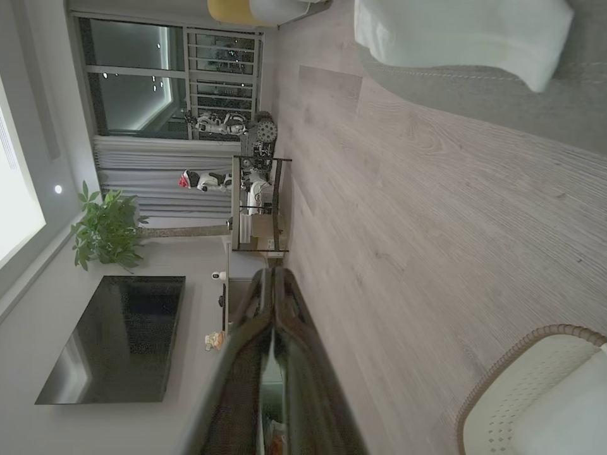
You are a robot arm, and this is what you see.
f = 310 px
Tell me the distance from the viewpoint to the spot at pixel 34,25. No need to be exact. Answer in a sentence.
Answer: Relative to the camera, the spot at pixel 34,25 sits at a depth of 2.8m.
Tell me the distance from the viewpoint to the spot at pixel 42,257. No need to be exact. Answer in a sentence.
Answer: Relative to the camera, the spot at pixel 42,257 sits at a depth of 2.9m.
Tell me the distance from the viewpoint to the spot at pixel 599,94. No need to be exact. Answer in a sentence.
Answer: Relative to the camera, the spot at pixel 599,94 sits at a depth of 0.2m.
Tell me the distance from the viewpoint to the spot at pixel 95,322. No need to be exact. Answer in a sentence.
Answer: Relative to the camera, the spot at pixel 95,322 sits at a depth of 2.2m.
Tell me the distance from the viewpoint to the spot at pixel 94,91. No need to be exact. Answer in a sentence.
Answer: Relative to the camera, the spot at pixel 94,91 sits at a depth of 3.5m.
